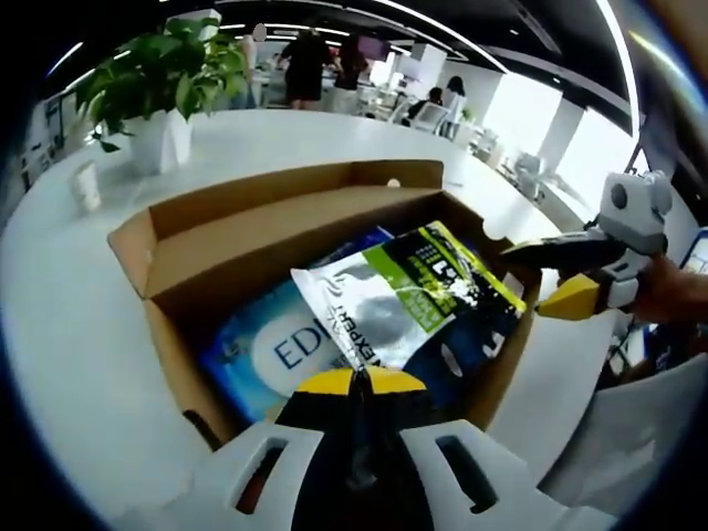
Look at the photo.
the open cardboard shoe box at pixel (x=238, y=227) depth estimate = 0.175 meters.
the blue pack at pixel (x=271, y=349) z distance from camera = 0.132 meters.
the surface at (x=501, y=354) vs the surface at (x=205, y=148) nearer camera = The surface at (x=501, y=354).
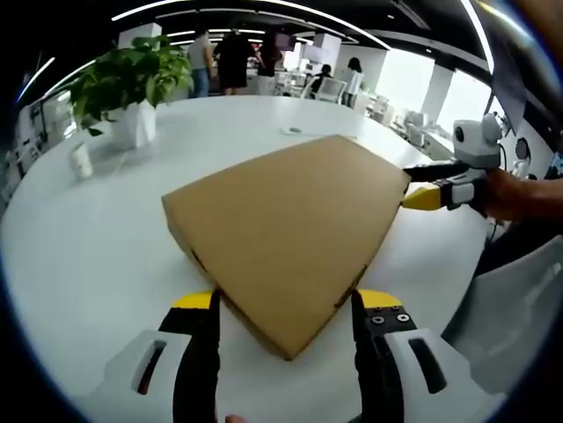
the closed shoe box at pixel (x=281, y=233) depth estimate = 0.127 meters.
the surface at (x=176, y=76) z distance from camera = 0.328 meters.
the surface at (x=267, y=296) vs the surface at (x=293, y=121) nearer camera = The surface at (x=267, y=296).
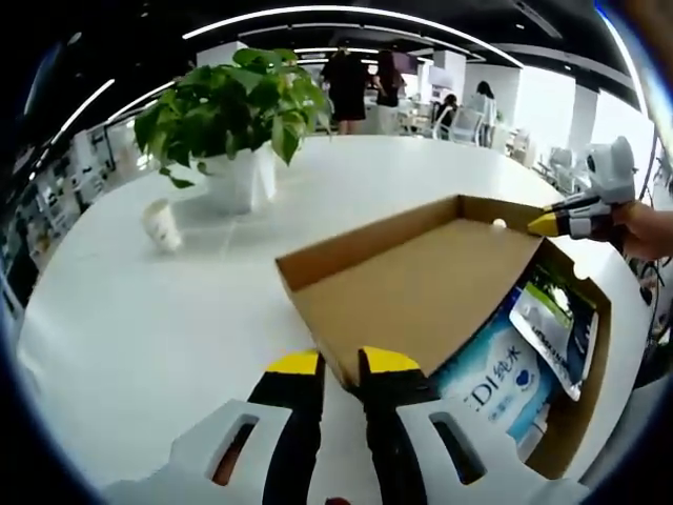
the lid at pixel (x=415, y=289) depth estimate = 0.184 meters.
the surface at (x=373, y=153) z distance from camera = 0.669 meters.
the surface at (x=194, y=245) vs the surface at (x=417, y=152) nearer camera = The surface at (x=194, y=245).
